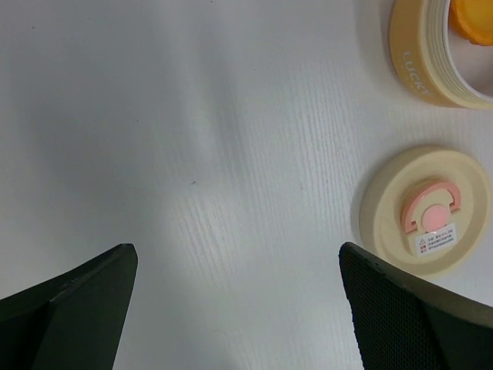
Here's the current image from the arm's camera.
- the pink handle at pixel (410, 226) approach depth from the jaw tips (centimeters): 9.6
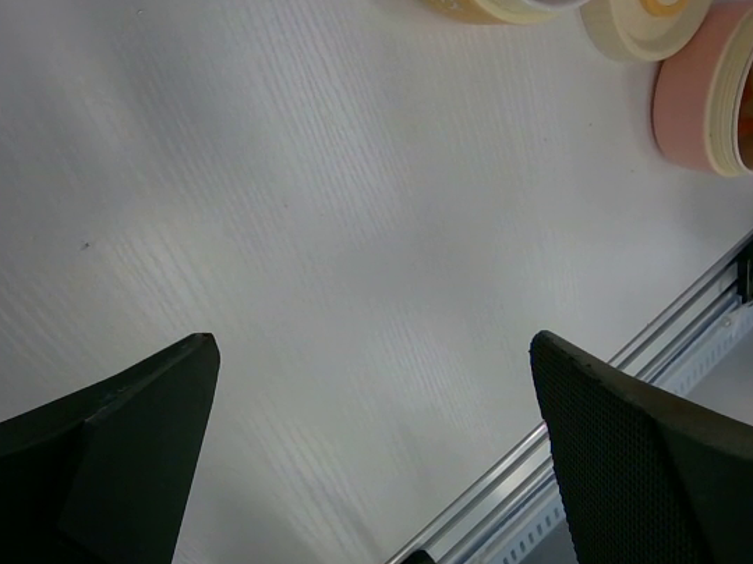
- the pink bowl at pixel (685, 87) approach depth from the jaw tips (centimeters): 24.5
